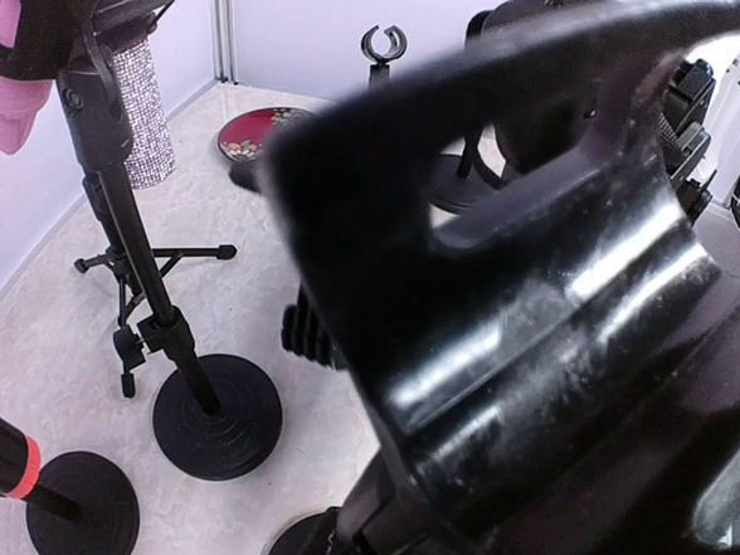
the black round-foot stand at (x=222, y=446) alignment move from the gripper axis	14.3 cm left; 15.4 cm down
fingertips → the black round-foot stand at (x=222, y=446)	27.3 cm
